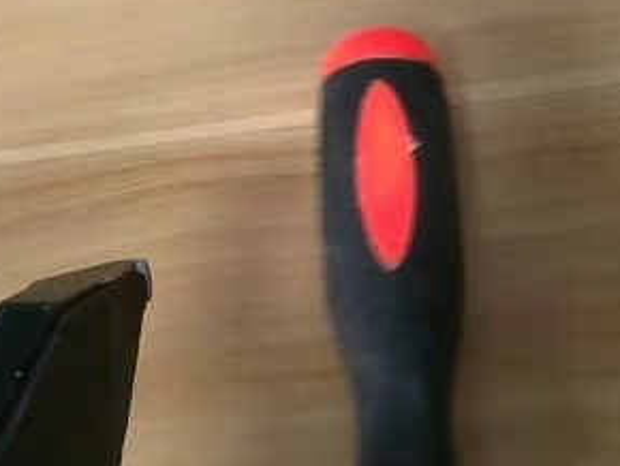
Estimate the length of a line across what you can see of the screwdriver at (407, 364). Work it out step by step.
Actual size ≈ 1.7 cm
Edges: (344, 368), (453, 362)
Apparent size = √((453 - 344)² + (368 - 362)²) = 109 px
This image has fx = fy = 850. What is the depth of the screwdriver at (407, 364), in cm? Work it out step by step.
Distance from the camera = focal length × actual size / apparent size = 850 × 1.7 / 109 = 13.3 cm
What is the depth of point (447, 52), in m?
0.170
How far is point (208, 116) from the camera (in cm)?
17.1
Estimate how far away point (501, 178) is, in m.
0.159
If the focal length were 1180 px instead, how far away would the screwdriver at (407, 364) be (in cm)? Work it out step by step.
Distance from the camera = focal length × actual size / apparent size = 1180 × 1.7 / 109 = 18.4 cm
